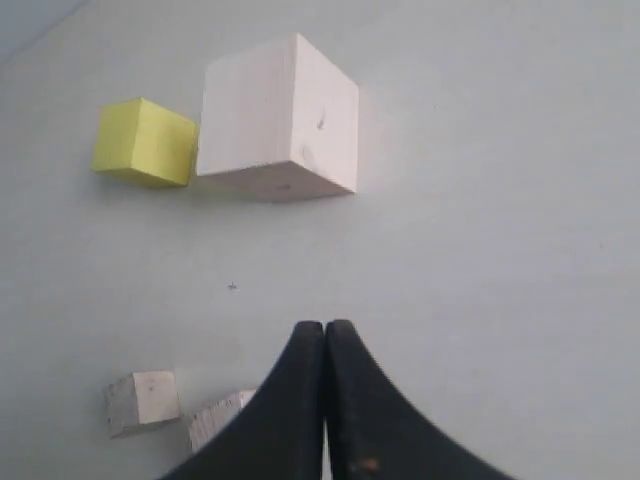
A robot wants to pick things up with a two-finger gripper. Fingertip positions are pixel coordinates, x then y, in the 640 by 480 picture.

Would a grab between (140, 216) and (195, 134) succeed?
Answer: No

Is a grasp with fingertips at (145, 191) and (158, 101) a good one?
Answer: Yes

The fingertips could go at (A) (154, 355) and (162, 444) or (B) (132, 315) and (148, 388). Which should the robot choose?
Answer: A

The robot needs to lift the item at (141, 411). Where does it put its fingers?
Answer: [[144, 356], [161, 449]]

